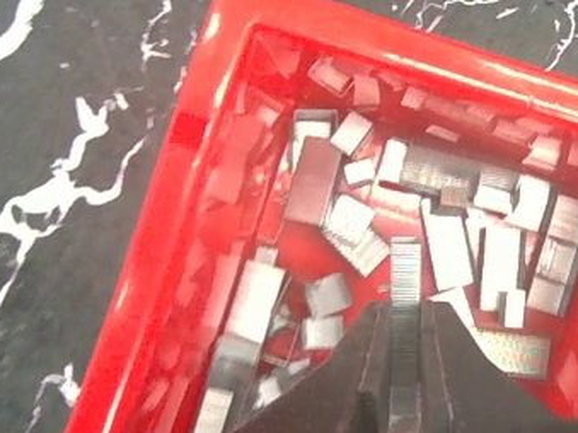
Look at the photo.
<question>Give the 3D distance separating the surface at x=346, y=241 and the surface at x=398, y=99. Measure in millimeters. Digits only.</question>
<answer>50</answer>
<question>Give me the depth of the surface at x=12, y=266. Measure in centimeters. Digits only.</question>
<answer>24.2</answer>
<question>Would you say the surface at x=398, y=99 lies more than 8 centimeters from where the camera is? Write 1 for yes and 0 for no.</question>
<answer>1</answer>
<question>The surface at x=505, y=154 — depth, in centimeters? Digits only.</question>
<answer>20.5</answer>
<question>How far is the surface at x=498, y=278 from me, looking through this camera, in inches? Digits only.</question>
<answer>8.5</answer>
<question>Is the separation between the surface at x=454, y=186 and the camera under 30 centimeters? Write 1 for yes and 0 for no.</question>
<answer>1</answer>
